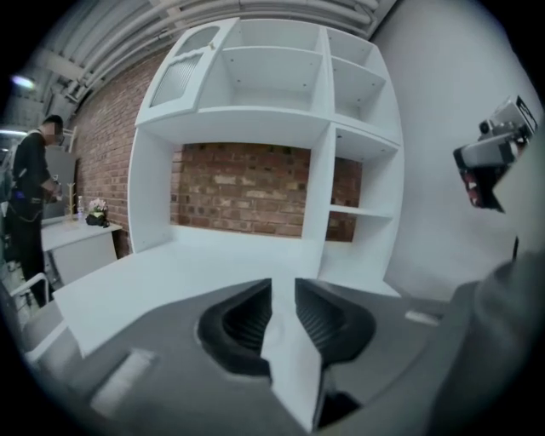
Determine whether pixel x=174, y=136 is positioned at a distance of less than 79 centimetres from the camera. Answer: yes
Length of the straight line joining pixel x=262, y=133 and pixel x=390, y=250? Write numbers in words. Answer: sixty-five centimetres
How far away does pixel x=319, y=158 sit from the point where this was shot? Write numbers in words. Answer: forty-one centimetres
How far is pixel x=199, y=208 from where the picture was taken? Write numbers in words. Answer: sixty-four centimetres
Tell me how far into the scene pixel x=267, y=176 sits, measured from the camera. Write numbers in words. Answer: sixty-three centimetres
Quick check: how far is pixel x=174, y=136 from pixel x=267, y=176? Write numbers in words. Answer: forty-eight centimetres
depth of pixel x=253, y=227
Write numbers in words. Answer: sixty-seven centimetres
